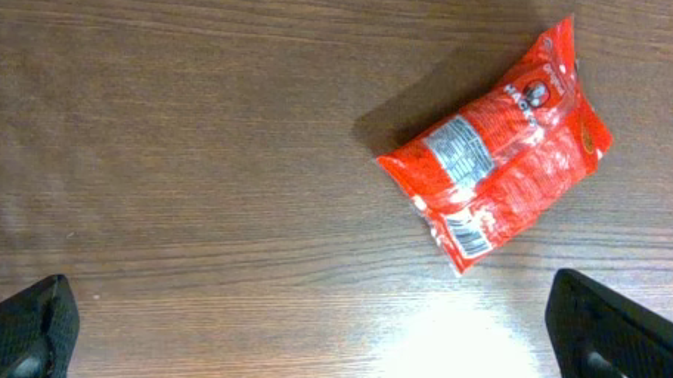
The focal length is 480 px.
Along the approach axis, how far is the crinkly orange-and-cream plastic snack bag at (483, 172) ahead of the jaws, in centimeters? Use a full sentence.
Depth-wise, along the approach, the crinkly orange-and-cream plastic snack bag lies in front of the fingers by 19.7 cm.
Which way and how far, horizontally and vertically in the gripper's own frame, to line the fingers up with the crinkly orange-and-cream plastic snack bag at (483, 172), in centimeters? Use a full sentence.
The sideways and vertical offset from the gripper's axis to the crinkly orange-and-cream plastic snack bag at (483, 172) is 10.9 cm right and 9.0 cm down.
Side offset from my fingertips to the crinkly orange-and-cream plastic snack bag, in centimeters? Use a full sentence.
Seen from the wrist camera, the crinkly orange-and-cream plastic snack bag is offset from the fingertips by 10.9 cm right.
